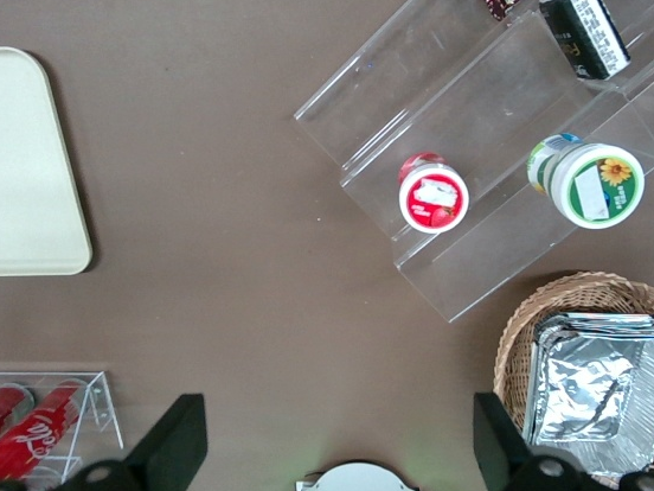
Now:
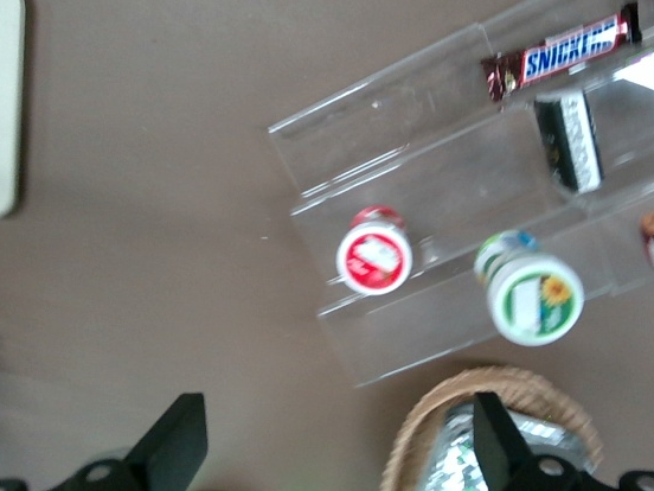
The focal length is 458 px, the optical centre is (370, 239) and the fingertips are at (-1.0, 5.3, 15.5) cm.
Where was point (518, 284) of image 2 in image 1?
[578, 176]
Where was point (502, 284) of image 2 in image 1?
[562, 182]
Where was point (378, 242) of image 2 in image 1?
[433, 182]
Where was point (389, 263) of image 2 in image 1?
[448, 199]
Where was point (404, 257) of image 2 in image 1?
[461, 189]
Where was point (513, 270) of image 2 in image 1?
[569, 166]
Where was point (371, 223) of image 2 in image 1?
[420, 168]
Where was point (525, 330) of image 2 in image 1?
[597, 214]
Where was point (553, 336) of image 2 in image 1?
[625, 213]
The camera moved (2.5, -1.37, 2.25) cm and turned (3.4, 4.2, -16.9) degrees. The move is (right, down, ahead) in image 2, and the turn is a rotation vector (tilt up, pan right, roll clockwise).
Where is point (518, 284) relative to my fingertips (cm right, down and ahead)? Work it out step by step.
Same point in image 1: (578, 176)
Lens distortion: small
Without the rotation = (578, 176) rotated by (-3.4, -4.2, 16.9) degrees = (544, 261)
Parallax in x = 544 - 518 = 26 px
Pixels from centre = 544 - 370 = 174 px
Depth = (focal length * move right - pixels from centre * move ahead) / parallax = (458 * 2.5 - 174 * 2.25) / 26 = (1145 - 391.5) / 26 = 753.5 / 26 = 29.0 cm
Right of the camera = (x - centre x) * depth / focal length = (518 - 370) * 29.0 / 458 = 9.4 cm
Down from the camera = (y - centre y) * depth / focal length = (284 - 239) * 29.0 / 458 = 2.8 cm
From the fingertips = (right, down, depth) - fingertips = (9.4, 2.8, 29.0) - (-1.0, 5.3, 15.5) = (10.4, -2.5, 13.5) cm
If I closed now, would that point be between the fingertips? no
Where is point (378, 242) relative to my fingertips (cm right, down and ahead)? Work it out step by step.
Same point in image 1: (433, 182)
Lens distortion: small
Without the rotation = (433, 182) rotated by (-3.4, -4.2, 16.9) degrees = (409, 225)
Parallax in x = 409 - 378 = 31 px
Pixels from centre = 409 - 370 = 39 px
Depth = (focal length * move right - pixels from centre * move ahead) / parallax = (458 * 2.5 - 39 * 2.25) / 31 = (1145 - 87.75) / 31 = 1057.25 / 31 = 34.1 cm
Right of the camera = (x - centre x) * depth / focal length = (378 - 370) * 34.1 / 458 = 0.6 cm
Down from the camera = (y - centre y) * depth / focal length = (242 - 239) * 34.1 / 458 = 0.2 cm
From the fingertips = (right, down, depth) - fingertips = (0.6, 0.2, 34.1) - (-1.0, 5.3, 15.5) = (1.6, -5.1, 18.6) cm
If I closed now, would that point be between the fingertips? no
